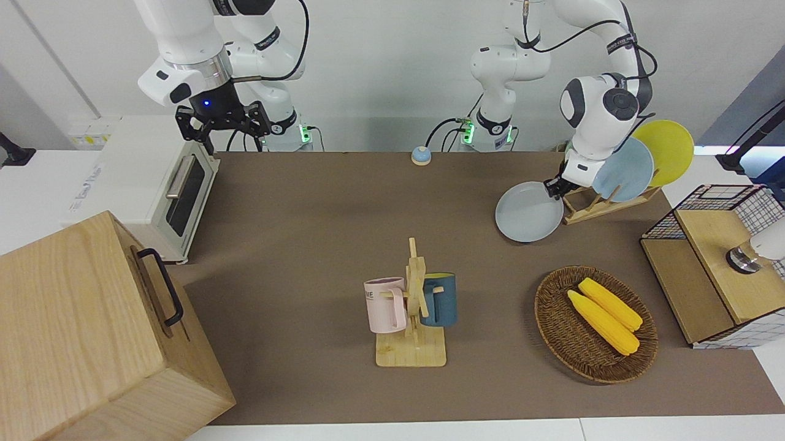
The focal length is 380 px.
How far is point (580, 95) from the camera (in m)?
0.794
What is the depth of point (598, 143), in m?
0.781
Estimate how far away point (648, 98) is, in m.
0.803
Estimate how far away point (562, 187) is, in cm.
97.0
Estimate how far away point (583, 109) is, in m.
0.788
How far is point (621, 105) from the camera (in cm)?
72.7
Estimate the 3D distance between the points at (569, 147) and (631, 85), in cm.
17.0
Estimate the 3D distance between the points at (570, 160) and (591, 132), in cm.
8.6
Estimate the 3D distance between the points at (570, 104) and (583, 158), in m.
0.123
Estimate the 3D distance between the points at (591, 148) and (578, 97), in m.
0.112
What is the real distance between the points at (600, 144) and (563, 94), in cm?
14.8
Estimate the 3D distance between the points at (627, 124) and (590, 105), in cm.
8.0
